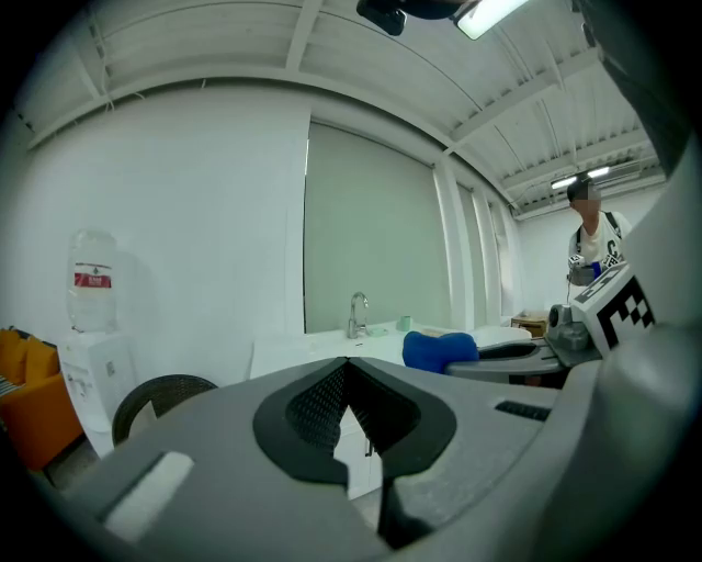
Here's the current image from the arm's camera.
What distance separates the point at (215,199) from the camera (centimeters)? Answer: Approx. 69.5 cm.
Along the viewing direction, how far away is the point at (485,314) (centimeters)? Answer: Approx. 208.7 cm.
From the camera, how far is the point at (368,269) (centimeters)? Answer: Approx. 121.8 cm.
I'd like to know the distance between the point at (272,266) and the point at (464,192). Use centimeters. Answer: Approx. 288.2 cm.
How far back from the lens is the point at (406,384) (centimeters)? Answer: Approx. 7.0 cm.
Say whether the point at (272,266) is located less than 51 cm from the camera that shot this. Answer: Nope.
